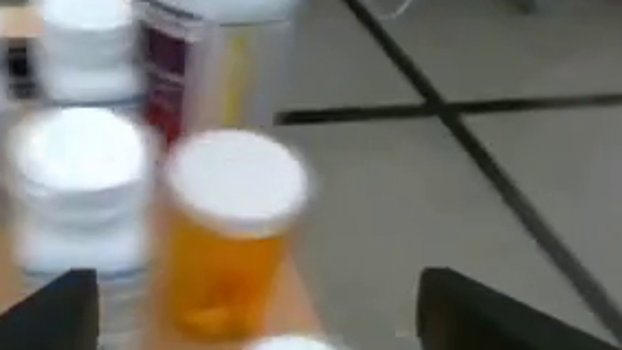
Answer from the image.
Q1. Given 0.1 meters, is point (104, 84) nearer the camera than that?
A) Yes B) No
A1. B

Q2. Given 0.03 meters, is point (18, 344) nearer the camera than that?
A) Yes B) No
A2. B

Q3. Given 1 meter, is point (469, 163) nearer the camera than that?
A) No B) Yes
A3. A

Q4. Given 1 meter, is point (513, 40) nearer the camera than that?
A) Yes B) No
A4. B

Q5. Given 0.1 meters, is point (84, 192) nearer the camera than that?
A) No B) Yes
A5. A

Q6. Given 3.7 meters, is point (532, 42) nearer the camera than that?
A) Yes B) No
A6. A

